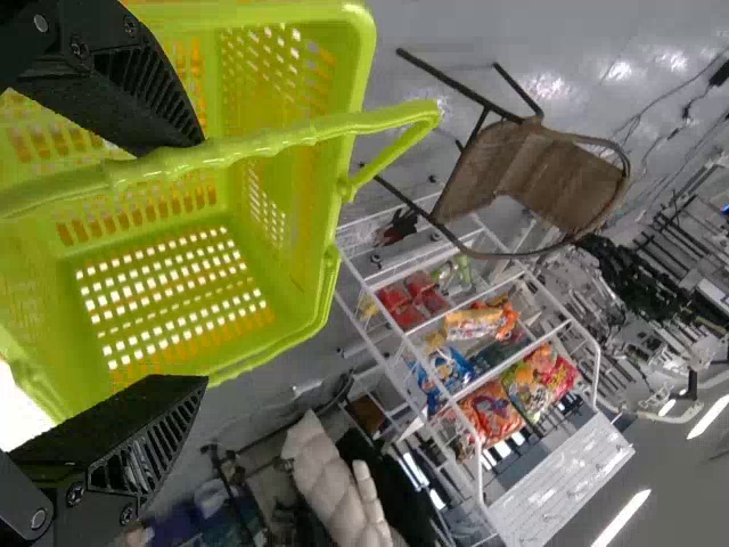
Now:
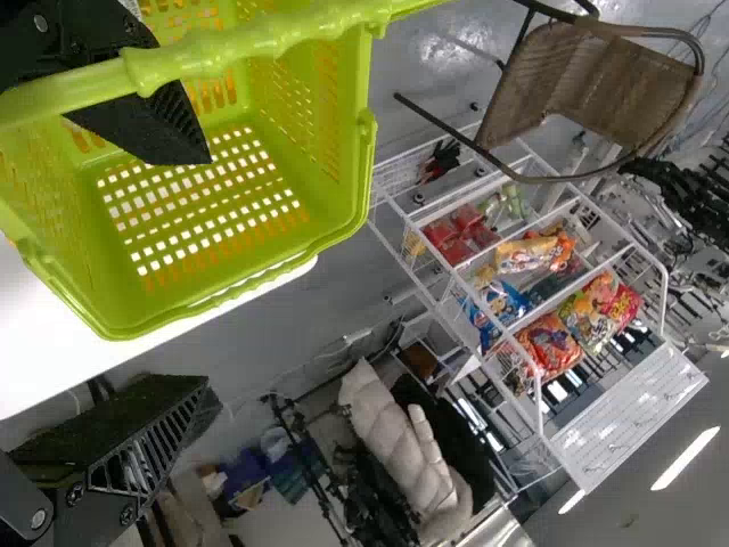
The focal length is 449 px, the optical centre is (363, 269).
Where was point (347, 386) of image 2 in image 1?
[293, 439]
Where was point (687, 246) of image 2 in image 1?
[620, 318]
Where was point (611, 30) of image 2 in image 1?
[551, 134]
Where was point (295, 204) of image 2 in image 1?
[262, 304]
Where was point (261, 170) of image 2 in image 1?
[233, 269]
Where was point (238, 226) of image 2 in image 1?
[208, 323]
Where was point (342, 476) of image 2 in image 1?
[279, 536]
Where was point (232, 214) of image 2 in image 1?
[204, 312]
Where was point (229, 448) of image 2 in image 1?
[160, 501]
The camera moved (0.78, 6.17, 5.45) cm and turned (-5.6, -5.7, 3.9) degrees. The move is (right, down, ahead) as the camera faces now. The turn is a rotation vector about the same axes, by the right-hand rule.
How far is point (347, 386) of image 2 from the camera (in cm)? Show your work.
Match in image 1: (293, 439)
Lens distortion: small
Without the rotation = (293, 439) rotated by (5.6, 5.7, -3.9) degrees = (349, 392)
Disparity in y = 392 − 386 = 6 px, too small to triangulate
Estimated depth ≈ 329.4 cm
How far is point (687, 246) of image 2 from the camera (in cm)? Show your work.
Match in image 1: (620, 318)
Lens distortion: small
Without the rotation = (620, 318) rotated by (5.6, 5.7, -3.9) degrees = (683, 255)
Disparity in y = 255 − 246 = 9 px, too small to triangulate
Estimated depth ≈ 307.6 cm
